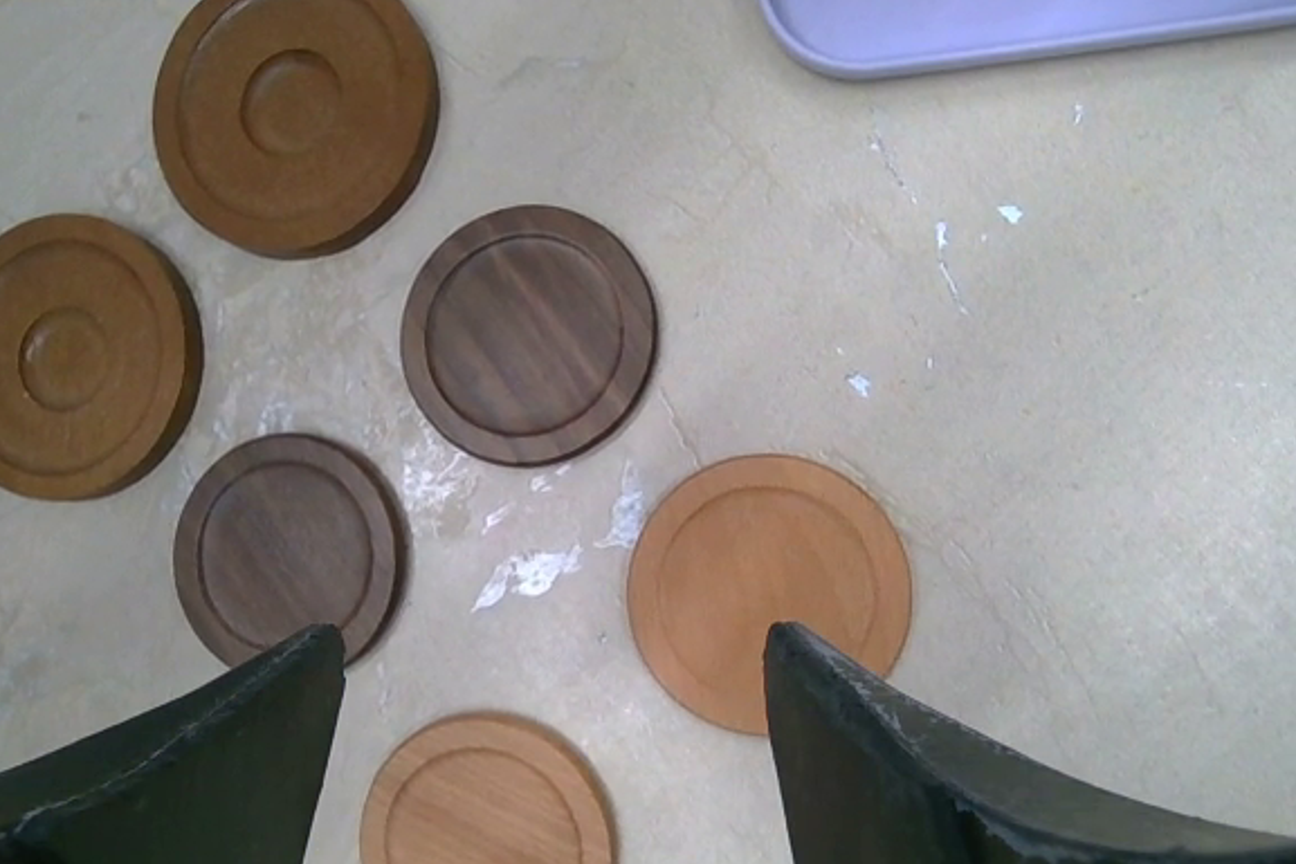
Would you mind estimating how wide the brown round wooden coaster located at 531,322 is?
0.088 meters

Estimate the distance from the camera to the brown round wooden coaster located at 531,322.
0.298 meters

